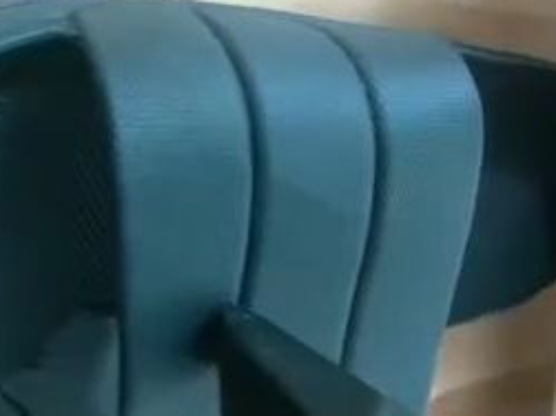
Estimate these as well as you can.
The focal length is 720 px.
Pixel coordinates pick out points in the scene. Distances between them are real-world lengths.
Operator: distance between the spot at (x=417, y=63) and the spot at (x=346, y=319)? A rough figure will do.
Robot: The segment joining the spot at (x=417, y=63) and the spot at (x=346, y=319) has a length of 0.05 m.
Operator: distance between the spot at (x=293, y=105) and the spot at (x=472, y=96)? A rough figure will do.
Robot: The segment joining the spot at (x=293, y=105) and the spot at (x=472, y=96) has a length of 0.04 m.
Operator: distance between the spot at (x=125, y=138) and the spot at (x=49, y=102)? A rough figure will do.
Robot: The segment joining the spot at (x=125, y=138) and the spot at (x=49, y=102) has a length of 0.02 m.
Operator: From where this photo was taken, how far away is the spot at (x=472, y=96)? A rough figure will do.
Robot: The estimated depth of the spot at (x=472, y=96) from the camera is 0.14 m.
Operator: What is the depth value of the spot at (x=215, y=162)? A rough figure will do.
Robot: The image puts the spot at (x=215, y=162) at a depth of 0.10 m.
Operator: Who's farther from the camera here, the spot at (x=293, y=105) or the spot at (x=417, y=63)?
Robot: For the spot at (x=293, y=105) versus the spot at (x=417, y=63), the deeper object is the spot at (x=417, y=63).
Operator: Would the spot at (x=49, y=102) be more than 0.07 m from the camera in this shot? Write 1 for yes and 0 for no.
Robot: 1
